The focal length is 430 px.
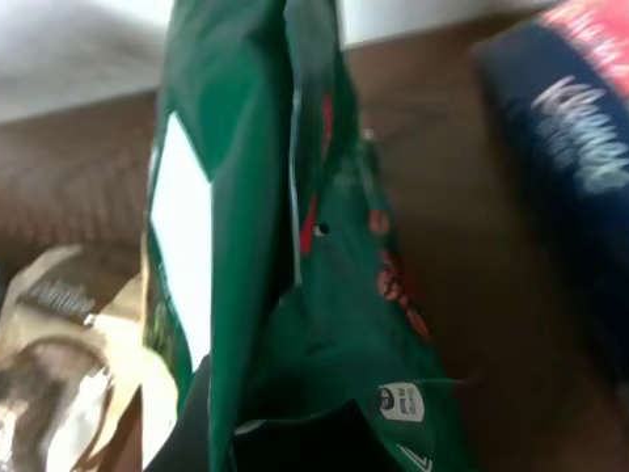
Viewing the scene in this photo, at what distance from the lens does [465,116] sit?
0.728 feet

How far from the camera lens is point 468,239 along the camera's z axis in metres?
0.197

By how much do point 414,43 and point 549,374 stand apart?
0.191 meters

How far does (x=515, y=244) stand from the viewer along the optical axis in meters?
0.187

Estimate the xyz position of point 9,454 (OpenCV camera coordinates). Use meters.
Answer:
(-0.184, 0.132, 0.239)

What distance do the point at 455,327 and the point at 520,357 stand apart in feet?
0.085

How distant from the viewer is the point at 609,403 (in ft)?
0.503

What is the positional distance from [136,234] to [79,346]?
0.305 ft

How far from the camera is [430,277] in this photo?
7.79 inches

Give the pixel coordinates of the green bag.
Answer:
(252, 236)

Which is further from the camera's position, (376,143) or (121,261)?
(121,261)

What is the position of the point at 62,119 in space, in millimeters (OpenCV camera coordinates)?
(-287, -132, 456)

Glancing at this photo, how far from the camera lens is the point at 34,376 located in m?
0.249

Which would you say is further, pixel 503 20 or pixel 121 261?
pixel 121 261

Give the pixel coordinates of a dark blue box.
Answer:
[607,224]

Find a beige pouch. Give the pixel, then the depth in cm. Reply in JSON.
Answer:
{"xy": [43, 380], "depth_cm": 24.9}

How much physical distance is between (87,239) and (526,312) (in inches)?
12.67

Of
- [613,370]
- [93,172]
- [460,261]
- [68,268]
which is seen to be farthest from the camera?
[93,172]

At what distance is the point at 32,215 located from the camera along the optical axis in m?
0.404

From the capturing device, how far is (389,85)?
0.253 meters
